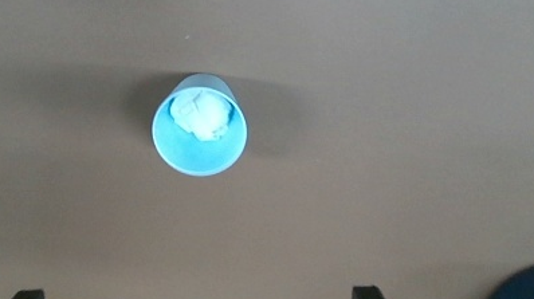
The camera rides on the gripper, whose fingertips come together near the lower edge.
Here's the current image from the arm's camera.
Tell me the sideways distance I'd have to cover to line up with the cup at [197, 157].
20mm left

how much further does the gripper need to advance to be level with the cup at [197, 157]
299mm

